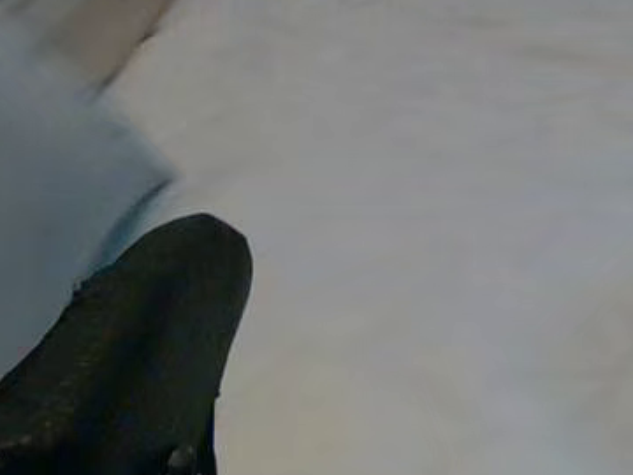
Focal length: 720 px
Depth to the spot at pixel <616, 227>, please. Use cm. 43.6 centimetres, roughly.
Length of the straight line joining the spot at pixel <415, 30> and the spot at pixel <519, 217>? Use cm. The distance is about 40.3 centimetres.
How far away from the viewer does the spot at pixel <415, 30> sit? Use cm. Around 80.1 centimetres.
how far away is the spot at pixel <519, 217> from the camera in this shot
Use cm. I'd say 46.5 centimetres.
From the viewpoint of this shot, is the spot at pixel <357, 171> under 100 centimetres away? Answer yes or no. Yes.
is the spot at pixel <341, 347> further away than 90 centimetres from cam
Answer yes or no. No.
